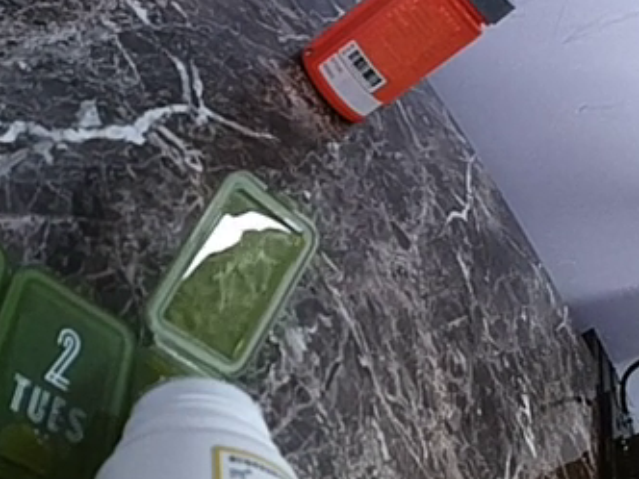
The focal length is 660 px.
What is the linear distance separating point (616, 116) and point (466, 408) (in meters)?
0.425

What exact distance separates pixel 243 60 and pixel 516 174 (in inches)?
17.19

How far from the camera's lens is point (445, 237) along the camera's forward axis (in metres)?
0.392

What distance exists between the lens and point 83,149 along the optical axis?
0.173 metres

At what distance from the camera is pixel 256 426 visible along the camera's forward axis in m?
0.100

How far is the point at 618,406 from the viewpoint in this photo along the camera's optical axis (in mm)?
565

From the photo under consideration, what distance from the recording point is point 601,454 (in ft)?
1.547

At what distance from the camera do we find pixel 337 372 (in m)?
0.223

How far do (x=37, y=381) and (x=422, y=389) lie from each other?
0.195 m

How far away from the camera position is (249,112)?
10.41 inches

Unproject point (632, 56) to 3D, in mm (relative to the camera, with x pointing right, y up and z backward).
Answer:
(310, 169, -582)

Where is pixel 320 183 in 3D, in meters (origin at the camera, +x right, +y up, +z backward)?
(0.000, 0.024, -0.286)

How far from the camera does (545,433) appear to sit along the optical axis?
381 millimetres

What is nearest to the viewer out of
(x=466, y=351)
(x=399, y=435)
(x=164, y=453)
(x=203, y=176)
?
(x=164, y=453)

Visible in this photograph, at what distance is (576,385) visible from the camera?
50.0 cm

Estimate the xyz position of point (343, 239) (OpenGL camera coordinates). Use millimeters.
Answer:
(10, 0, -276)

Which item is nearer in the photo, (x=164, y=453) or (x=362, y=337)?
(x=164, y=453)

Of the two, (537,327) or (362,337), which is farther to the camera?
(537,327)

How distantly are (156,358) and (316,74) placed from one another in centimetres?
23.3

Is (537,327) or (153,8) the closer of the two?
(153,8)

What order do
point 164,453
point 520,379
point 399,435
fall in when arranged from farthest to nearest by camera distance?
point 520,379 > point 399,435 > point 164,453

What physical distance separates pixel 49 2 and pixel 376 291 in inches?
6.75

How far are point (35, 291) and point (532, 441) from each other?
31.6 centimetres
